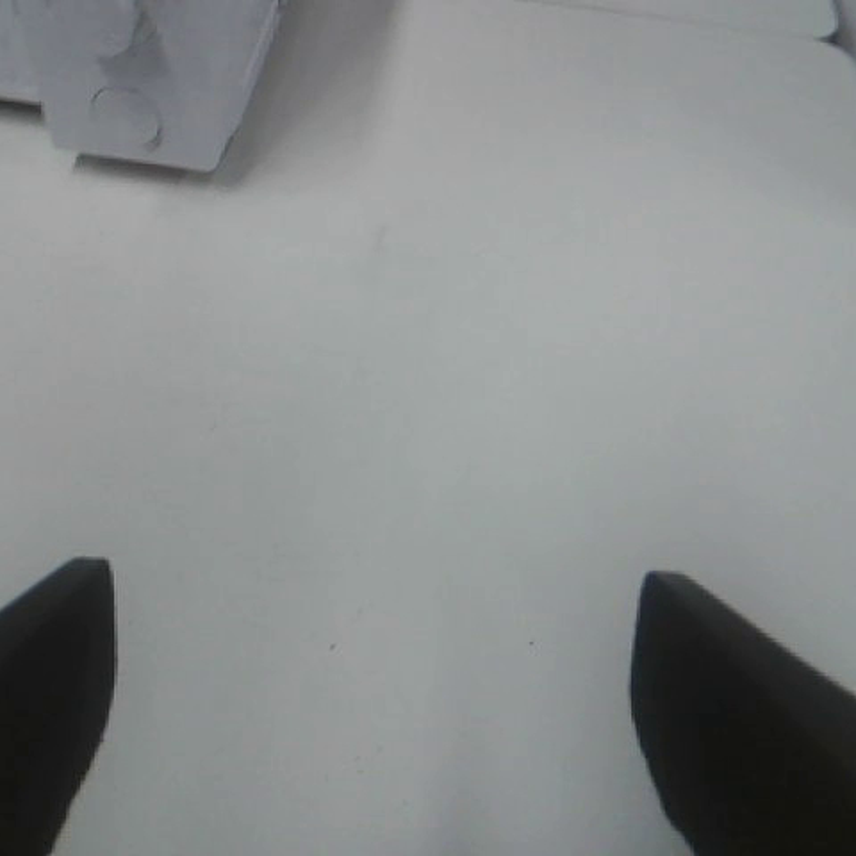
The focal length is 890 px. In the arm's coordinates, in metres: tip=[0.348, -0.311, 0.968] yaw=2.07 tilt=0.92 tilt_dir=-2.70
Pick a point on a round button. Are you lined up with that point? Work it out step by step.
Round button: at (125, 116)
Going straight down, the gripper lands at: (324, 826)
Offset right in the image ≈ -0.113 m
Offset up in the image ≈ 0.332 m
Image right, in the arm's axes = (cos(yaw), sin(yaw)) = (cos(2.07), sin(2.07)) = (-0.479, 0.878)
Image up, in the arm's axes = (-sin(yaw), cos(yaw)) = (-0.878, -0.479)
Move = offset right * image right + offset up * image up = -0.113 * (-0.479, 0.878) + 0.332 * (-0.878, -0.479) = (-0.237, -0.258) m
New position = tip + move = (0.348, -0.311) + (-0.237, -0.258) = (0.111, -0.569) m
Length of the move = sqrt((-0.237)^2 + (-0.258)^2) = 0.350 m
Lined up (within 0.02 m)? 0.350 >= 0.02, so no
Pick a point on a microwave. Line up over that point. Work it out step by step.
Microwave: at (145, 81)
Going straight down, the gripper lands at: (324, 826)
Offset right in the image ≈ -0.100 m
Offset up in the image ≈ 0.333 m
Image right, in the arm's axes = (cos(yaw), sin(yaw)) = (cos(2.07), sin(2.07)) = (-0.479, 0.878)
Image up, in the arm's axes = (-sin(yaw), cos(yaw)) = (-0.878, -0.479)
Move = offset right * image right + offset up * image up = -0.100 * (-0.479, 0.878) + 0.333 * (-0.878, -0.479) = (-0.244, -0.247) m
New position = tip + move = (0.348, -0.311) + (-0.244, -0.247) = (0.104, -0.558) m
Length of the move = sqrt((-0.244)^2 + (-0.247)^2) = 0.347 m
Lined up already (within 0.02 m)? 0.347 >= 0.02, so no
